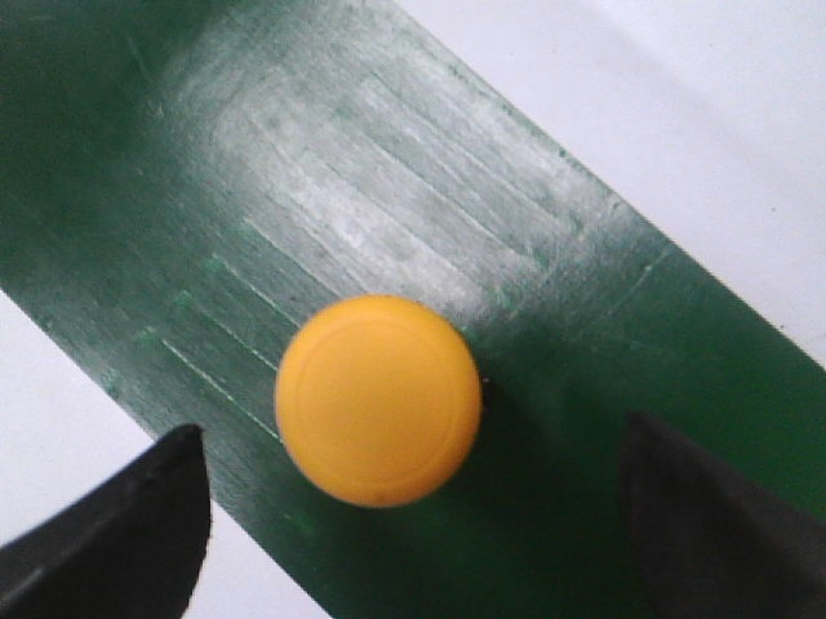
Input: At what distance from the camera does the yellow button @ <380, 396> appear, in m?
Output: roughly 0.114m
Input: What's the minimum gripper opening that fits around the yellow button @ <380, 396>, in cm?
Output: roughly 3.8cm
